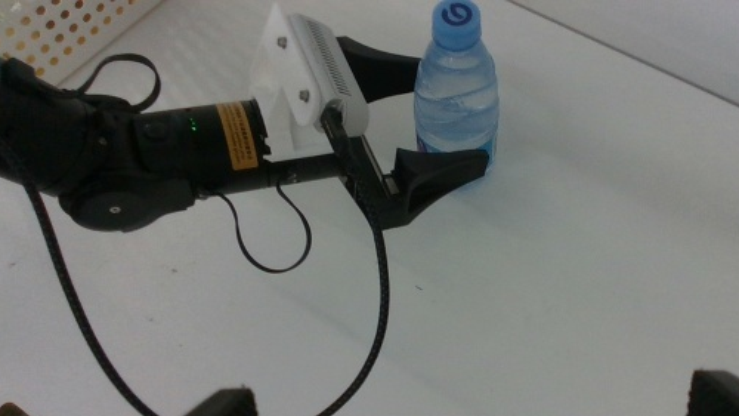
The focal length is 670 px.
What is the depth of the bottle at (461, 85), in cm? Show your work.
True span ≈ 6.1 cm
Edges: (416, 85), (497, 85)
Apparent span = 497 − 416 = 81 px
Distance from the camera = focal length × true span ÷ apparent span = 670 × 6.1 ÷ 81 = 50.5 cm
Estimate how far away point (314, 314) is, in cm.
51.6
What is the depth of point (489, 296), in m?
0.521
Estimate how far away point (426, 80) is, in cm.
47.0
